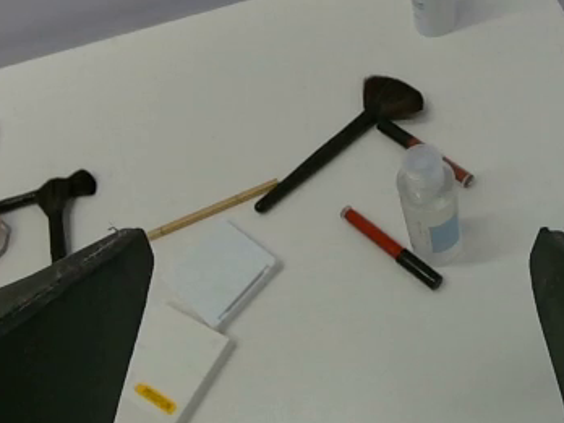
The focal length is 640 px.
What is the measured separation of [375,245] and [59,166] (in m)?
0.349

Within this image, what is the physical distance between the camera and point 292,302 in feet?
1.698

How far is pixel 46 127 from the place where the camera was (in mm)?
712

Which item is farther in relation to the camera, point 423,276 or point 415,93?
point 415,93

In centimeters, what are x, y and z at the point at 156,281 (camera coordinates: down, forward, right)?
(5.8, 56.4, -10.6)

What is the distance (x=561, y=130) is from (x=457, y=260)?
0.153 metres

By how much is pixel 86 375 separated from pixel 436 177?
0.327m

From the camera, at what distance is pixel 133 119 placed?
68.2 cm

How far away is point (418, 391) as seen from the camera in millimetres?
453

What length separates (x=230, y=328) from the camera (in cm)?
52.0

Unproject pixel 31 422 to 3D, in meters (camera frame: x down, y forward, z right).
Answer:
(0.031, 0.100, -0.037)

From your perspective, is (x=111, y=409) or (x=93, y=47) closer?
(x=111, y=409)

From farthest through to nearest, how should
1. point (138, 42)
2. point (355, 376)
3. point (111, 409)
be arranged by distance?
1. point (138, 42)
2. point (355, 376)
3. point (111, 409)

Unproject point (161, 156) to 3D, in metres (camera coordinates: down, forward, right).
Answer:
(-0.055, 0.643, -0.119)

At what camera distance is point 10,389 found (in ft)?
0.309

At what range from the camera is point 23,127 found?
72.3 centimetres

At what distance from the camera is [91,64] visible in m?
0.753

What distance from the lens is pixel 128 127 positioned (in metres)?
0.677

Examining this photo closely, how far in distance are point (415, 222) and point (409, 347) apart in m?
0.094

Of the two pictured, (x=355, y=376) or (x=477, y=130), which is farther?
(x=477, y=130)

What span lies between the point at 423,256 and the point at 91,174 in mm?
347

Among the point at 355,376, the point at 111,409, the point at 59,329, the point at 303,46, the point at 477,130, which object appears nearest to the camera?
the point at 59,329
